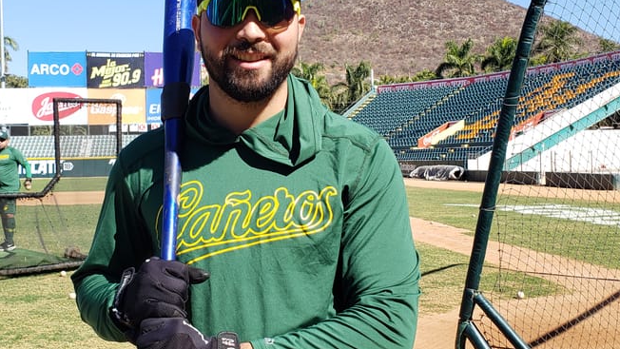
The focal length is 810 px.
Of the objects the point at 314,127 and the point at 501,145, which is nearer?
the point at 314,127

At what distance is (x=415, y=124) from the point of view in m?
44.7

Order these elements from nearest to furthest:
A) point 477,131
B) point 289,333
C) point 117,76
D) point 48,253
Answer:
point 289,333 → point 48,253 → point 477,131 → point 117,76

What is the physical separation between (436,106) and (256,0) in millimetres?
42981

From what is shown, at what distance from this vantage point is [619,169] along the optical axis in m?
16.0

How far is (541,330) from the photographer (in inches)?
303

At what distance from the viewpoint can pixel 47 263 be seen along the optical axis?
36.6 ft

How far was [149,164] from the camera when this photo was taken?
6.71ft

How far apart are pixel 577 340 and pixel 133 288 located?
20.7ft

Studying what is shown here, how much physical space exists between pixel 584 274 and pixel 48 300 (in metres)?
6.84

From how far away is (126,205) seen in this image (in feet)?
6.74

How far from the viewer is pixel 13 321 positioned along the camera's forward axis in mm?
8004

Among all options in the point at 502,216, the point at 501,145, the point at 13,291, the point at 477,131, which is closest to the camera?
the point at 501,145

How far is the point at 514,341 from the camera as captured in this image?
5.33m

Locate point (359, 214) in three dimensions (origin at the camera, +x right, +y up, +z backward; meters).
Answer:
(0.11, -0.09, -1.89)

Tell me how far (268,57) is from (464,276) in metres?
9.52

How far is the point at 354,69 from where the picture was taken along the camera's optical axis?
59344 mm

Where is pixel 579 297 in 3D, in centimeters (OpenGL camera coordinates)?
(302, -137, -936)

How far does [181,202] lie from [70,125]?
46.2 m

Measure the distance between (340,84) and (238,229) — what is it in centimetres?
6287

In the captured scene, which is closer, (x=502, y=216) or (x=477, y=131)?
(x=502, y=216)

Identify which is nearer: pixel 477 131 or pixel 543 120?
pixel 543 120

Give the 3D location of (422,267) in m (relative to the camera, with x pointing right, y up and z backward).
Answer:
(1.53, -1.27, -11.25)
